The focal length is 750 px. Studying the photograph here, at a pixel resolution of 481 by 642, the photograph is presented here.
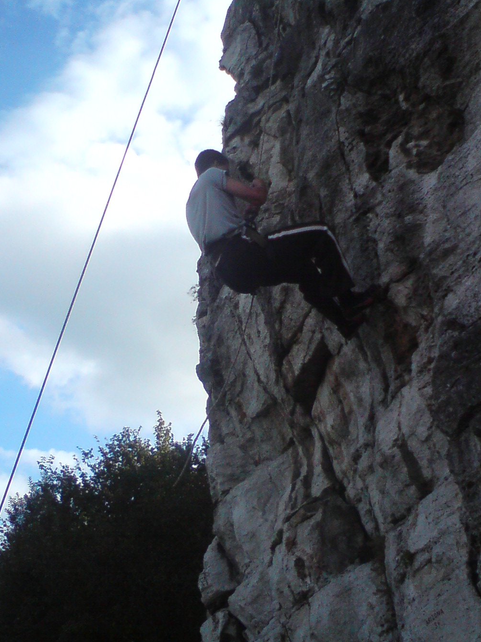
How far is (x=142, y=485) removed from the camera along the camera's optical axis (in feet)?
63.2

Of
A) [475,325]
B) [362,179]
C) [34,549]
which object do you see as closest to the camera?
[475,325]

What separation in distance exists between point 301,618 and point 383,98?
523 cm

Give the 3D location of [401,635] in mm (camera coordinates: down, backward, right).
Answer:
(2479, -6134, 1279)

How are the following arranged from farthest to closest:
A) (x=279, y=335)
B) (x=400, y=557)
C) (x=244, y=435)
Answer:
(x=244, y=435) > (x=279, y=335) > (x=400, y=557)

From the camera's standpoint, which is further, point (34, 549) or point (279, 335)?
point (34, 549)

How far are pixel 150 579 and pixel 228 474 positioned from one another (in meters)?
4.98

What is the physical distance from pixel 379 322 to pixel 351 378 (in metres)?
1.04

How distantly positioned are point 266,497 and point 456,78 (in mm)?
5730

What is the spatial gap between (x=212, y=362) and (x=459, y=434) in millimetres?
6378

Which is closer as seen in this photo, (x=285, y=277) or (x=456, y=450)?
(x=456, y=450)

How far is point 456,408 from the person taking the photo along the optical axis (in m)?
5.24

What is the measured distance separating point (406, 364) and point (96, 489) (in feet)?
48.0

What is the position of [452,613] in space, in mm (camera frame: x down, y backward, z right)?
(2134, -5651, 1553)

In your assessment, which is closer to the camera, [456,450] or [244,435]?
[456,450]

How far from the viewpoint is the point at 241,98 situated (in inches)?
452

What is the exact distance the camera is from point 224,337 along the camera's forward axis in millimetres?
11158

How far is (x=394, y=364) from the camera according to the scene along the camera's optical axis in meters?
6.87

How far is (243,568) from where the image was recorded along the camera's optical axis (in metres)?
9.82

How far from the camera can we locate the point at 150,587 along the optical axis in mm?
14463

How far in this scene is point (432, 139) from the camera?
264 inches

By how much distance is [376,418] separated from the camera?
284 inches

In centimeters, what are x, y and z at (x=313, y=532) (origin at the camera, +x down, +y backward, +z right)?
(213, -774, 74)
